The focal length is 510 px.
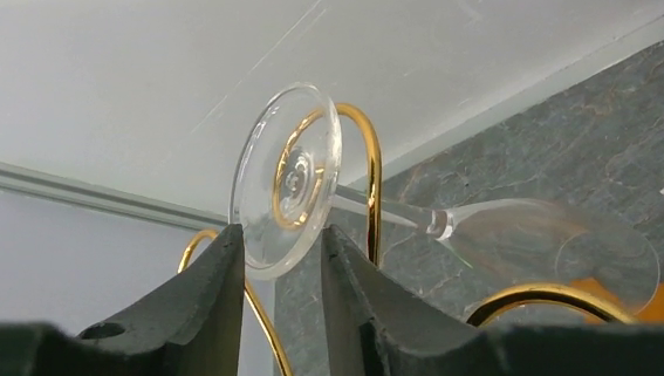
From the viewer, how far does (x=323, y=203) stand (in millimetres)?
156

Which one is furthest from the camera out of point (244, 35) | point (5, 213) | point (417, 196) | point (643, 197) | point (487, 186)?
point (5, 213)

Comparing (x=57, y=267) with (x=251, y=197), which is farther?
(x=57, y=267)

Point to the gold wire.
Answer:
(370,158)

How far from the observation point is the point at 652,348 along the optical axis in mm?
36

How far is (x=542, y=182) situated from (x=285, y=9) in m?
0.28

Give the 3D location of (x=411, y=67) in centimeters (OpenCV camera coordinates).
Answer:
(7.9, -12.1, 51.3)

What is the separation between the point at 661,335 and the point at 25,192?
2.600 feet

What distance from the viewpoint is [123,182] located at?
72.7 cm

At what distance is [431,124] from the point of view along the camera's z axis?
605 mm

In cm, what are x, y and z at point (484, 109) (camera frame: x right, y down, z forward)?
(16.5, -8.6, 56.6)

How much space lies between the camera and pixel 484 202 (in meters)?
0.54

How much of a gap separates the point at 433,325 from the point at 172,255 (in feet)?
2.58

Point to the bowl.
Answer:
[543, 246]

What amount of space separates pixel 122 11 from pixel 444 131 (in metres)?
0.37

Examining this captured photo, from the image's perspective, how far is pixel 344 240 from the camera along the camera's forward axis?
0.13m

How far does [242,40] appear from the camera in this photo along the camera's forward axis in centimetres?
46.7

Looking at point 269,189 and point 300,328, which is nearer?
point 269,189

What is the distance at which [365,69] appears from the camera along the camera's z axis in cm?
51.2
